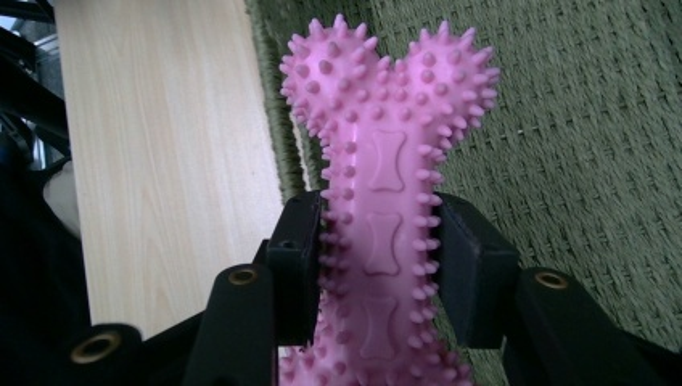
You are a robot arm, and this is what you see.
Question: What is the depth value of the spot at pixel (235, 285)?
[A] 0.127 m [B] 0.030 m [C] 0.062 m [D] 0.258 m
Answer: C

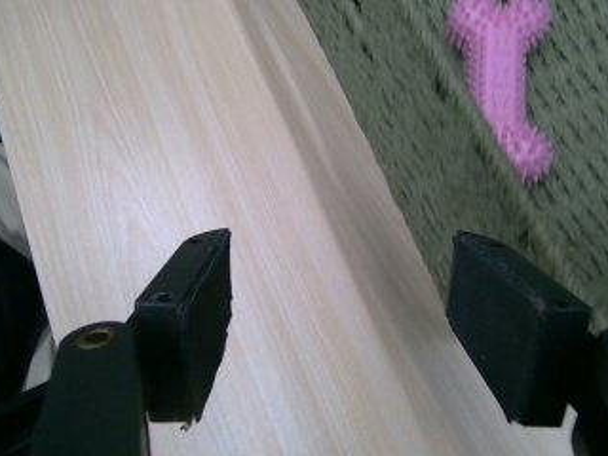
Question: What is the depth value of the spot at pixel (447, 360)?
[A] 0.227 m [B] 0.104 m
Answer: A

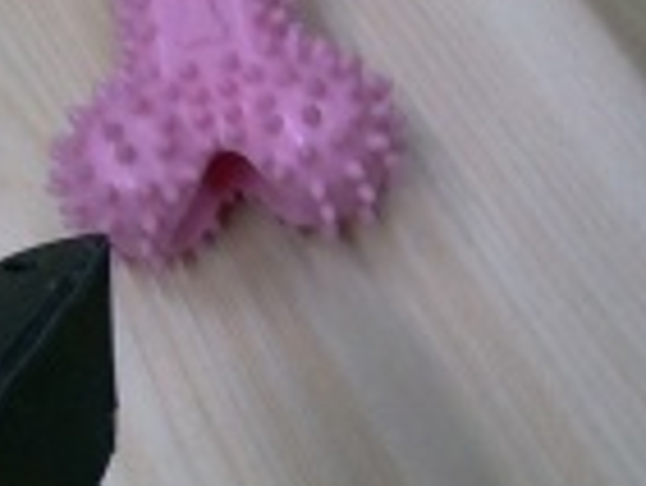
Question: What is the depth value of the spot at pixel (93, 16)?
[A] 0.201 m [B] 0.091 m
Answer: A

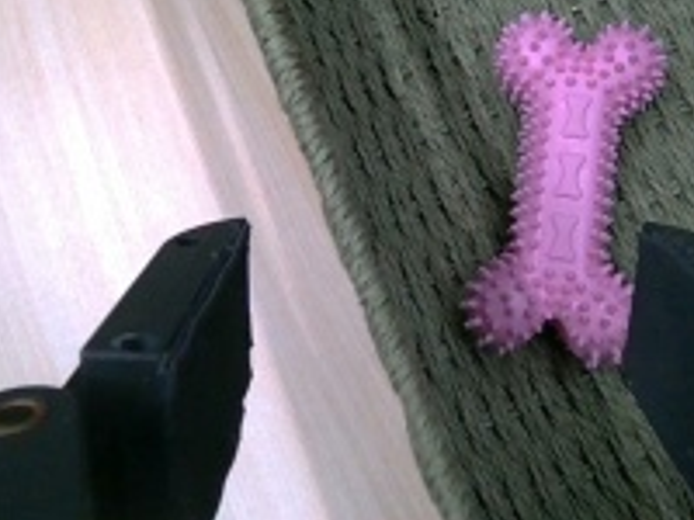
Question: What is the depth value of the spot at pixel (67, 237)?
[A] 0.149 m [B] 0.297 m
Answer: B

